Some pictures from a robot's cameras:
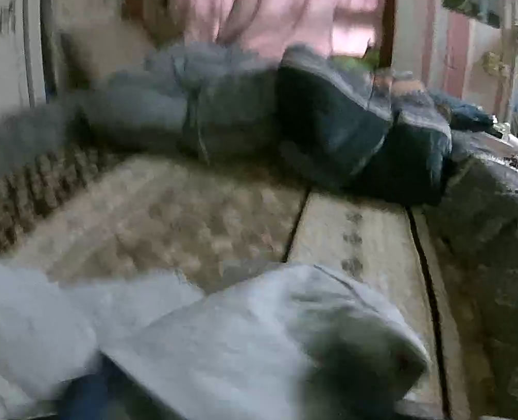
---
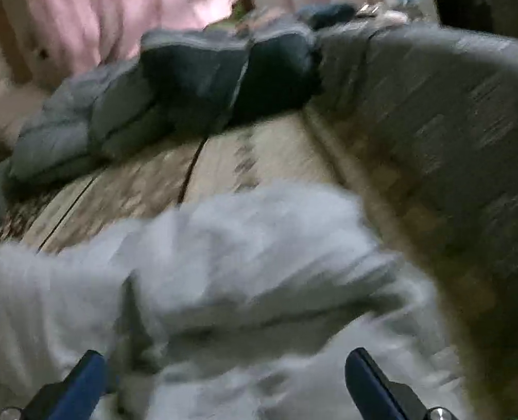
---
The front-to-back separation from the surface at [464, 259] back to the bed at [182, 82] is 24.5 inches.
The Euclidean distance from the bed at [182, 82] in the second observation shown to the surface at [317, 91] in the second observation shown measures 16.3 inches.
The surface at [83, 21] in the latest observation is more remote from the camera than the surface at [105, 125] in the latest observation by 20.3 inches.
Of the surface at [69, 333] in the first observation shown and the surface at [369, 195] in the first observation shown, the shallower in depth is the surface at [69, 333] in the first observation shown.
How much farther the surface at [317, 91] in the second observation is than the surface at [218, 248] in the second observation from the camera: 26.5 inches.
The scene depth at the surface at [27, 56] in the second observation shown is 64.9 inches.
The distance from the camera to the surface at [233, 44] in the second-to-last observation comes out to 66.3 inches.
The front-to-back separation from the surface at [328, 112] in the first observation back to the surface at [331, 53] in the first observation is 36.8 inches.
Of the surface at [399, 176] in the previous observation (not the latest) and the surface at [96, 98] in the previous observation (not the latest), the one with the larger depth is the surface at [96, 98] in the previous observation (not the latest).
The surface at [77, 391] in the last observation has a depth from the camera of 3.0 inches.
